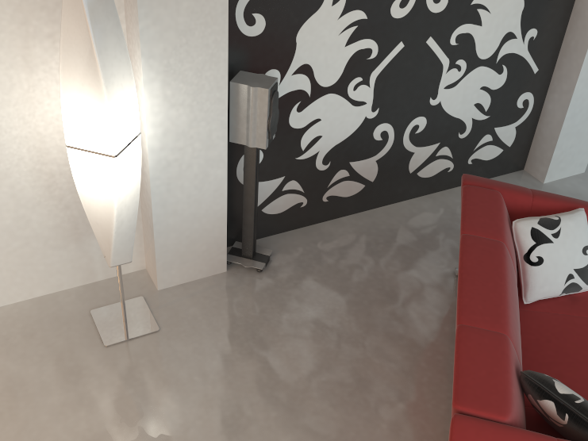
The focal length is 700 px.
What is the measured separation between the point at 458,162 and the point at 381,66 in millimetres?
1085

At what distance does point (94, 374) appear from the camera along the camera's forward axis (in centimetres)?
327

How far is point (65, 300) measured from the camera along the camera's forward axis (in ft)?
12.0

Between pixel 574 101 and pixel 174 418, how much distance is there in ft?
10.6

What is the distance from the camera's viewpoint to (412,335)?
142 inches

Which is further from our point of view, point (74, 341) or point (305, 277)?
point (305, 277)

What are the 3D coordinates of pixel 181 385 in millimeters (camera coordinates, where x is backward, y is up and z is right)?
(-3249, -768, -523)

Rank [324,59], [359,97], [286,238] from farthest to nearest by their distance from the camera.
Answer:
1. [286,238]
2. [359,97]
3. [324,59]

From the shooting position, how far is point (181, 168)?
3.41 m

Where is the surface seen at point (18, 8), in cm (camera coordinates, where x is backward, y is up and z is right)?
(-286, 85, -111)

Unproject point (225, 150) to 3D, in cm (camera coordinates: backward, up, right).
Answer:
(-348, 35, -34)

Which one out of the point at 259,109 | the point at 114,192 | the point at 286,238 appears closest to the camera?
the point at 114,192

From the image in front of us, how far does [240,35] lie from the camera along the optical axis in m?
3.40

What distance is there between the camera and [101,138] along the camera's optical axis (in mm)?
2811

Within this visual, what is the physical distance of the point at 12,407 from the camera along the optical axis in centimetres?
309

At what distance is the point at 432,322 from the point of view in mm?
3704

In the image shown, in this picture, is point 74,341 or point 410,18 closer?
point 74,341

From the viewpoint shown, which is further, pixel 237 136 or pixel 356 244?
pixel 356 244

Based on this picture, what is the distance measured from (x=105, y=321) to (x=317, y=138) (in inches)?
60.0

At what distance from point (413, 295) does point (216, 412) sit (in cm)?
132

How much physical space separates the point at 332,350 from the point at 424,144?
158cm

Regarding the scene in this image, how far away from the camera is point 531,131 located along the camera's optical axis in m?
4.86

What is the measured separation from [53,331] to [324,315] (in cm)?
137
